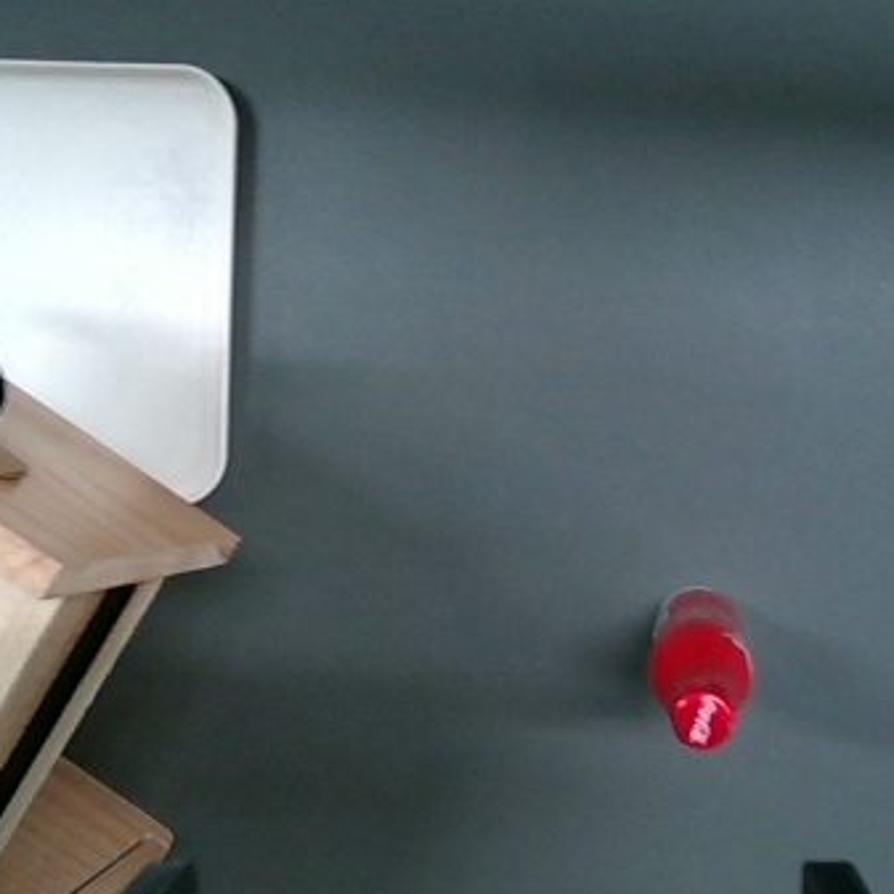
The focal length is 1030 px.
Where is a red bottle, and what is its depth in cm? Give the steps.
Position in the image: (696, 669)
Opposite edges: (648, 669), (752, 669)
Apparent size = 752 − 648 = 104 px
Physical size ≈ 5.1 cm
Distance = focal length × physical size ÷ apparent size = 1030 × 5.1 ÷ 104 = 50.5 cm
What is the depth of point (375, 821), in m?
0.668
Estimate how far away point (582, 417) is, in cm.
62.1
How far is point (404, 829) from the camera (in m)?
0.667
